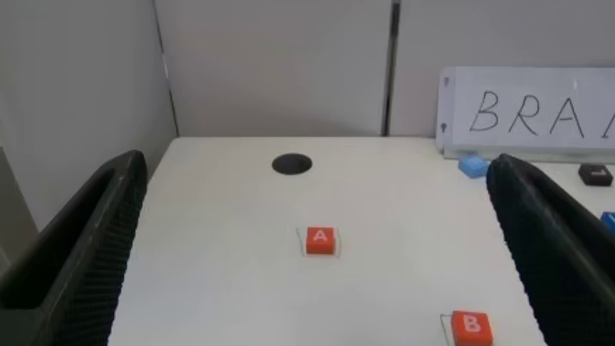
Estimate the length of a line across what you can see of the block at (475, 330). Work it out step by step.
Real size ≈ 3.2 cm
Endpoints: (453, 330), (490, 330)
Size in pixels = 490 - 453 = 37 px
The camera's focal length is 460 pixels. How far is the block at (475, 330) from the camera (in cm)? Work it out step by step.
Depth = focal length × real size / size in pixels = 460 × 3.2 / 37 = 39.8 cm
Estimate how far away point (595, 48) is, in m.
0.619
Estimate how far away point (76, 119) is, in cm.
56.4
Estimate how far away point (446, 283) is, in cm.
46.6
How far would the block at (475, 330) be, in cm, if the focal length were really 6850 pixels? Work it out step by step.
Depth = focal length × real size / size in pixels = 6850 × 3.2 / 37 = 592.4 cm
